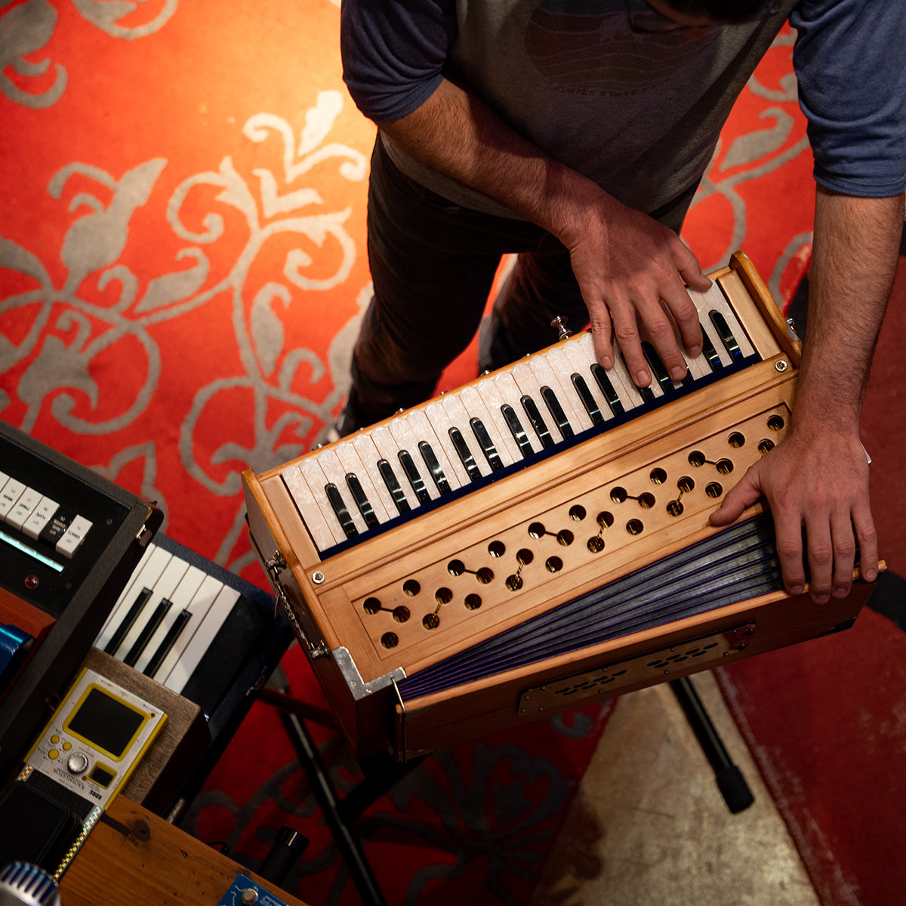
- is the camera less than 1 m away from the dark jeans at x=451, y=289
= no
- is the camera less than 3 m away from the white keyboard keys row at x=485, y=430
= yes
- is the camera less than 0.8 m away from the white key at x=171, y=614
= no
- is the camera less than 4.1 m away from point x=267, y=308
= yes
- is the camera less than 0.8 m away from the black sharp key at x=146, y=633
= no
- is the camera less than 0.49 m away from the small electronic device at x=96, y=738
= no
